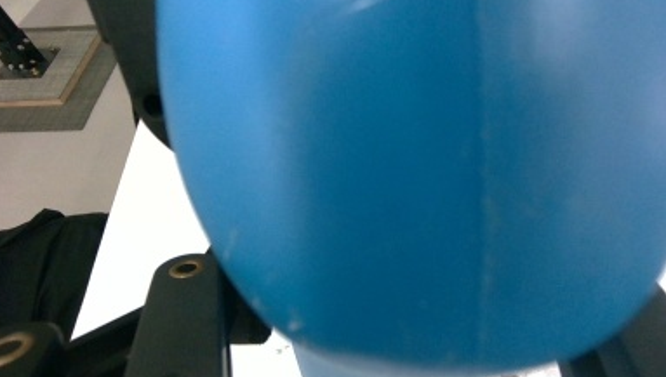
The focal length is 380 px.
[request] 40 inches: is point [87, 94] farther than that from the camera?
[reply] Yep
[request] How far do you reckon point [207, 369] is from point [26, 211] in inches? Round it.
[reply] About 52 inches
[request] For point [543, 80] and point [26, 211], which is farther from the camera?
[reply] Point [26, 211]
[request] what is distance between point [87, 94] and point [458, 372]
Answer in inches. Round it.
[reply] About 63 inches
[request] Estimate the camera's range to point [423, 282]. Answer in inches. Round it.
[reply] About 2 inches
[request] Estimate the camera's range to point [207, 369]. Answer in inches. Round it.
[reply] About 2 inches
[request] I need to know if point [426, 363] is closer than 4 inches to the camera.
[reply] Yep
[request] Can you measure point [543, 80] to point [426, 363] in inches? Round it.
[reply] About 2 inches
